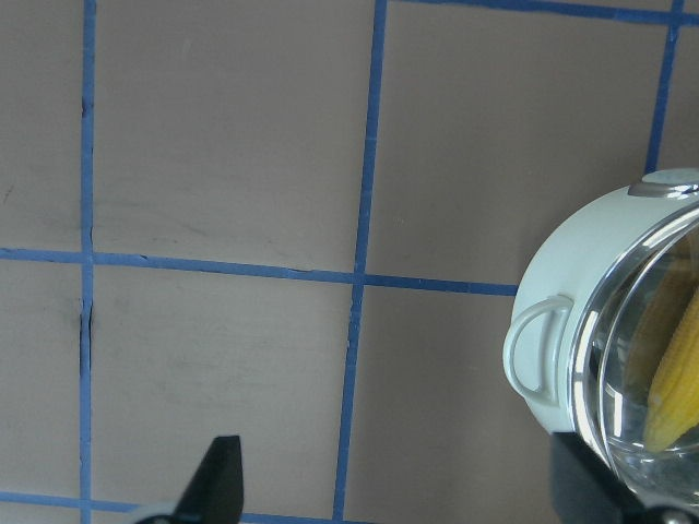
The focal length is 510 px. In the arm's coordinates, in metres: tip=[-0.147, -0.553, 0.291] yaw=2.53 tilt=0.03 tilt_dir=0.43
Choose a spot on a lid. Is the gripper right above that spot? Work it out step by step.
Lid: at (635, 366)
Going straight down, the gripper lands at: (370, 286)
Error right in the picture ≈ 0.215 m
Error up in the picture ≈ -0.061 m
Picture right, in the arm's axes = (cos(yaw), sin(yaw)) = (cos(2.53), sin(2.53)) = (-0.819, 0.574)
Picture up, in the arm's axes = (-sin(yaw), cos(yaw)) = (-0.574, -0.819)
Move = error right · picture right + error up · picture up = 0.215 · (-0.819, 0.574) + (-0.061) · (-0.574, -0.819) = (-0.141, 0.173) m
New position = tip + move = (-0.147, -0.553) + (-0.141, 0.173) = (-0.288, -0.380) m
Distance to move = √((-0.141)² + 0.173²) = 0.223 m
Lined up (within 0.02 m)? 0.223 ≥ 0.02, so no
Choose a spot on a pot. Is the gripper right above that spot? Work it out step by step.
Pot: at (593, 278)
Going straight down, the gripper lands at: (370, 286)
Error right in the picture ≈ 0.137 m
Error up in the picture ≈ 0.026 m
Picture right, in the arm's axes = (cos(yaw), sin(yaw)) = (cos(2.53), sin(2.53)) = (-0.819, 0.574)
Picture up, in the arm's axes = (-sin(yaw), cos(yaw)) = (-0.574, -0.819)
Move = error right · picture right + error up · picture up = 0.137 · (-0.819, 0.574) + 0.026 · (-0.574, -0.819) = (-0.127, 0.057) m
New position = tip + move = (-0.147, -0.553) + (-0.127, 0.057) = (-0.274, -0.496) m
Distance to move = √((-0.127)² + 0.057²) = 0.139 m
Lined up (within 0.02 m)? 0.139 ≥ 0.02, so no
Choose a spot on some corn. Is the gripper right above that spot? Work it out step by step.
Corn: at (673, 397)
Going straight down, the gripper lands at: (370, 286)
Error right in the picture ≈ 0.225 m
Error up in the picture ≈ -0.073 m
Picture right, in the arm's axes = (cos(yaw), sin(yaw)) = (cos(2.53), sin(2.53)) = (-0.819, 0.574)
Picture up, in the arm's axes = (-sin(yaw), cos(yaw)) = (-0.574, -0.819)
Move = error right · picture right + error up · picture up = 0.225 · (-0.819, 0.574) + (-0.073) · (-0.574, -0.819) = (-0.142, 0.189) m
New position = tip + move = (-0.147, -0.553) + (-0.142, 0.189) = (-0.289, -0.364) m
Distance to move = √((-0.142)² + 0.189²) = 0.236 m
Lined up (within 0.02 m)? 0.236 ≥ 0.02, so no
